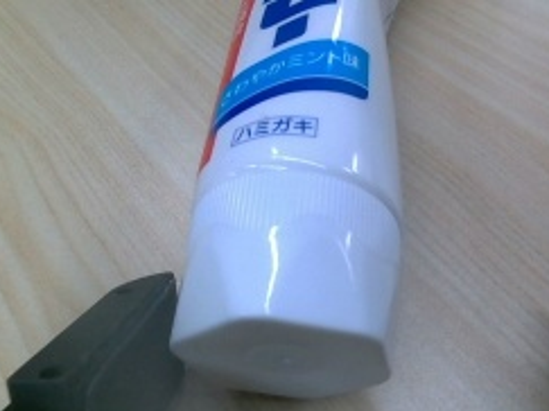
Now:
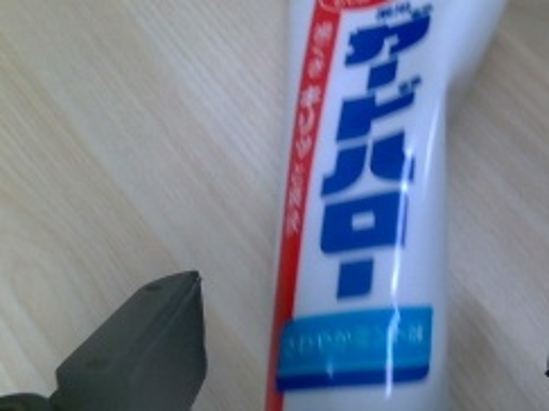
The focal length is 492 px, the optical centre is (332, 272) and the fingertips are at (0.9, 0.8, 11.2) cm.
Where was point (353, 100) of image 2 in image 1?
out of view
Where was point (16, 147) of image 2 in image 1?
out of view
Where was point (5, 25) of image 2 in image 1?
out of view
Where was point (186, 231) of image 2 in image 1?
[145, 115]
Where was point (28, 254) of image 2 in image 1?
out of view
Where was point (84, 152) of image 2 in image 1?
[60, 66]
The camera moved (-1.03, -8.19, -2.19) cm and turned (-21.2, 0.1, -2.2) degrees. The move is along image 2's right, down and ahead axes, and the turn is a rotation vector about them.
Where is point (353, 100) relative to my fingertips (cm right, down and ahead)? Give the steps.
Same point in image 1: out of view, so can't triangulate
Estimated depth ≈ 10.7 cm
Right of the camera = (x - centre x) * depth / focal length = (353 - 332) * 10.7 / 492 = 0.5 cm
Down from the camera = (y - centre y) * depth / focal length = (100 - 272) * 10.7 / 492 = -3.7 cm
From the fingertips = (right, down, depth) - fingertips = (0.5, -3.7, 10.7) - (0.9, 0.8, 11.2) = (-0.4, -4.5, -0.5) cm
Is that point where the fingertips would close? no
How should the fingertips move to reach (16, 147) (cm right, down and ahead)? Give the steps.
Same point in image 1: out of view, so can't triangulate
Estimated depth ≈ 13.8 cm
Right of the camera = (x - centre x) * depth / focal length = (16 - 332) * 13.8 / 492 = -8.9 cm
Down from the camera = (y - centre y) * depth / focal length = (147 - 272) * 13.8 / 492 = -3.5 cm
From the fingertips = (right, down, depth) - fingertips = (-8.9, -3.5, 13.8) - (0.9, 0.8, 11.2) = (-9.8, -4.3, 2.6) cm
Is that point where the fingertips would close? no
